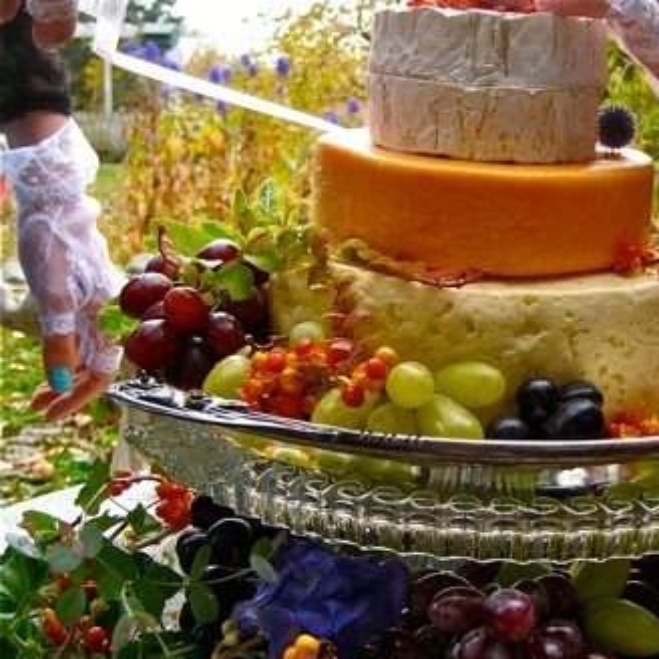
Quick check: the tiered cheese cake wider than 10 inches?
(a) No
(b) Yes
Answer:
a
